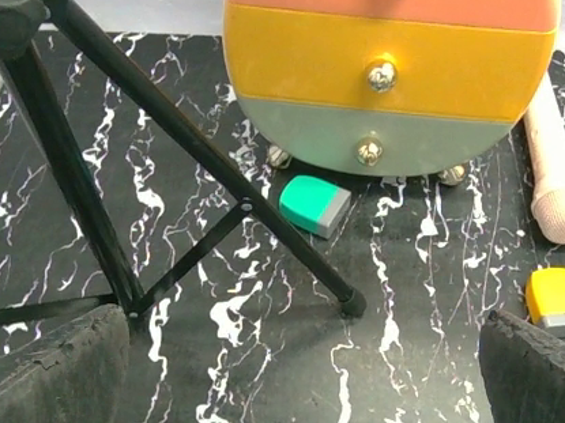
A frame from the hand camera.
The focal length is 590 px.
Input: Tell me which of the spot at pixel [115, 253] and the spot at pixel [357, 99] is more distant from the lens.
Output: the spot at pixel [357, 99]
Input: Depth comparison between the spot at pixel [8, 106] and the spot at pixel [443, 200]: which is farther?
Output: the spot at pixel [8, 106]
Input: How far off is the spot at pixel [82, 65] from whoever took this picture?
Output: 639 millimetres
